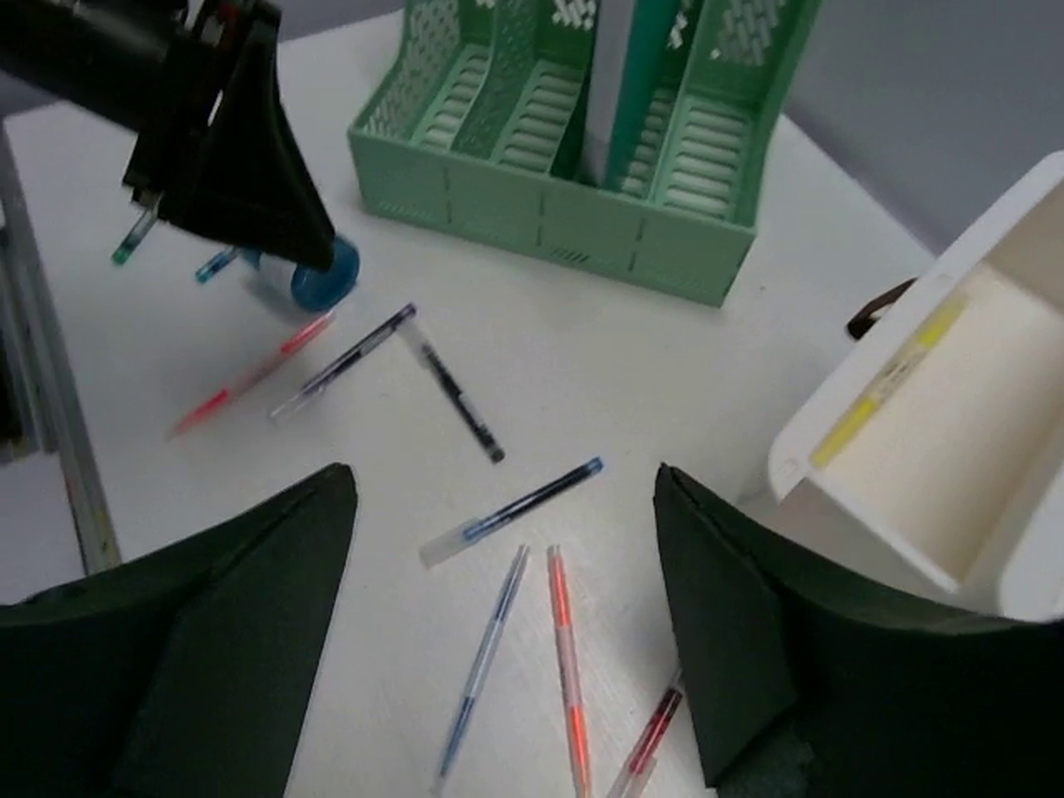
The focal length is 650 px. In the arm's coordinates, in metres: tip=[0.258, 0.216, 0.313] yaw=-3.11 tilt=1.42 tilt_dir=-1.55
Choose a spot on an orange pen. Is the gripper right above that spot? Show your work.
Orange pen: pixel (559, 594)
Going straight down, the gripper lands at: (492, 677)
Gap right in the image ≈ 0.041 m
Gap up in the image ≈ 0.051 m
Image right, in the arm's axes = (cos(yaw), sin(yaw)) = (cos(-3.11), sin(-3.11)) = (-1.000, -0.032)
Image up, in the arm's axes = (-sin(yaw), cos(yaw)) = (0.032, -1.000)
Move = gap right × image right + gap up × image up = 0.041 × (-1.000, -0.032) + 0.051 × (0.032, -1.000) = (-0.039, -0.052) m
Target = tip + move = (0.258, 0.216) + (-0.039, -0.052) = (0.219, 0.164) m
Length of the move = √((-0.039)² + (-0.052)²) = 0.065 m
Lined up (within 0.02 m)? 0.065 ≥ 0.02, so no
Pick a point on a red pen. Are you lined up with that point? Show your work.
Red pen: pixel (311, 331)
Going straight down, the gripper lands at: (492, 677)
Gap right in the image ≈ -0.154 m
Gap up in the image ≈ 0.254 m
Image right, in the arm's axes = (cos(yaw), sin(yaw)) = (cos(-3.11), sin(-3.11)) = (-1.000, -0.032)
Image up, in the arm's axes = (-sin(yaw), cos(yaw)) = (0.032, -1.000)
Move = gap right × image right + gap up × image up = -0.154 × (-1.000, -0.032) + 0.254 × (0.032, -1.000) = (0.162, -0.249) m
Target = tip + move = (0.258, 0.216) + (0.162, -0.249) = (0.420, -0.033) m
Length of the move = √(0.162² + (-0.249)²) = 0.297 m
Lined up (within 0.02 m)? 0.297 ≥ 0.02, so no
